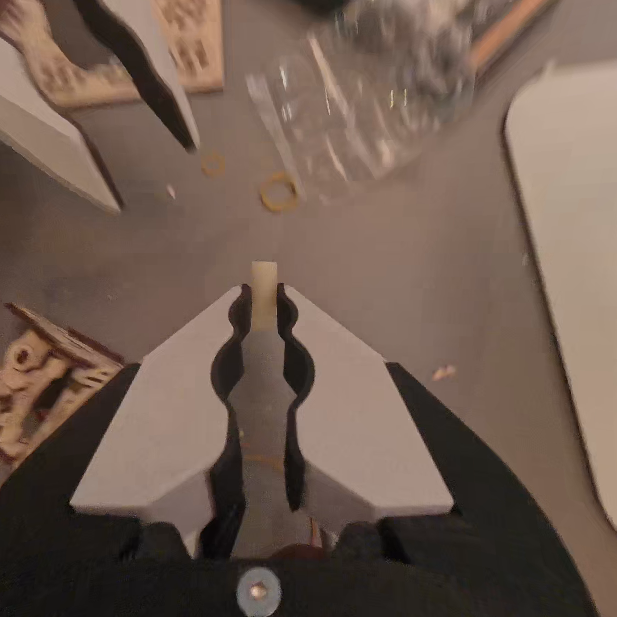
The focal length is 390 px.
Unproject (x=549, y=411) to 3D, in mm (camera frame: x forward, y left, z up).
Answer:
(183, -104, -46)

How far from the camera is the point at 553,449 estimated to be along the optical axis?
179mm

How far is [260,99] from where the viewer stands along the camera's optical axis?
0.712ft

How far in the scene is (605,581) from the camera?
16.7 cm

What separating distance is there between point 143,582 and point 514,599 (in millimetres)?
50

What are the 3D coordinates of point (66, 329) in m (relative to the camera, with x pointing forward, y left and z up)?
(0.184, 0.126, -0.011)

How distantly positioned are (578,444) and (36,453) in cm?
20.5

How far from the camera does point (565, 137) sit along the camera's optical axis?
21.2 cm

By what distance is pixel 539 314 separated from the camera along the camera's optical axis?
19.4 cm

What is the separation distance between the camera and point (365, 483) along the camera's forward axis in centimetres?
6.8

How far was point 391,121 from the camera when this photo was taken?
210mm

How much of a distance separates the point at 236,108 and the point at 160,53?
85 mm

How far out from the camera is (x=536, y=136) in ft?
0.69

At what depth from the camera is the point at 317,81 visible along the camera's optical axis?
219 mm

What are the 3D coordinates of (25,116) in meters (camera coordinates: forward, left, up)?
(0.107, 0.085, 0.057)

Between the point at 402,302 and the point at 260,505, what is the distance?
4.56 inches
